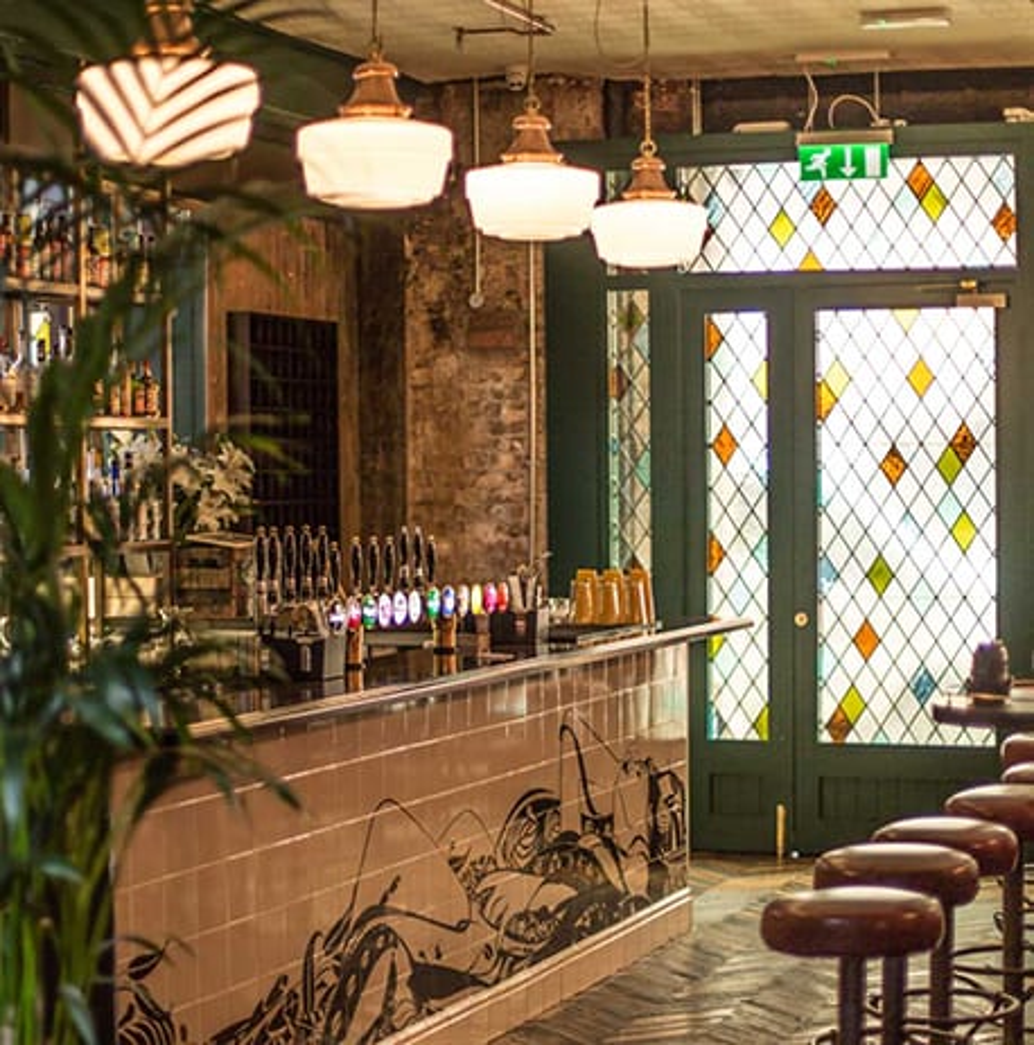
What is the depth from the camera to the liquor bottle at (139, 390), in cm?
843.8
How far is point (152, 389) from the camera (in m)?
8.500
